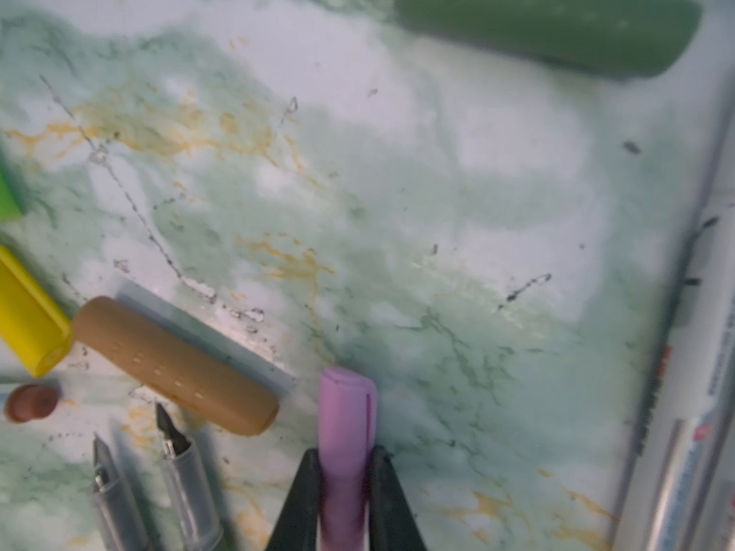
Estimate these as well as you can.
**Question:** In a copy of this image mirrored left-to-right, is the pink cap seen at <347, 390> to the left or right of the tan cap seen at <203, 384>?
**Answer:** Left.

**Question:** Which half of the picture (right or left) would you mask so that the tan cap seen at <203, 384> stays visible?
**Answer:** Right.

